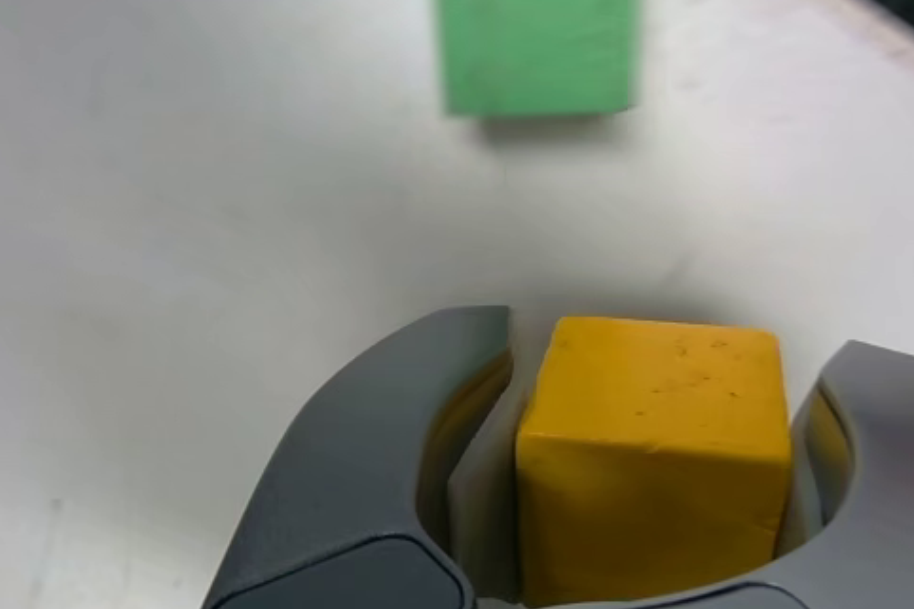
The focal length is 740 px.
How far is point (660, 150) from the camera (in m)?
0.189
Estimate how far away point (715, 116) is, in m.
0.184
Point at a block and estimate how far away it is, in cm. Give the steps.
Position in the image: (537, 27)
Edge pixels: (440, 35), (636, 35)
Size in pixels = 636 - 440 = 196 px
Real size ≈ 3.8 cm
Distance from the camera = focal length × real size / size in pixels = 740 × 3.8 / 196 = 14.3 cm
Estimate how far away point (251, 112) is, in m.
0.192
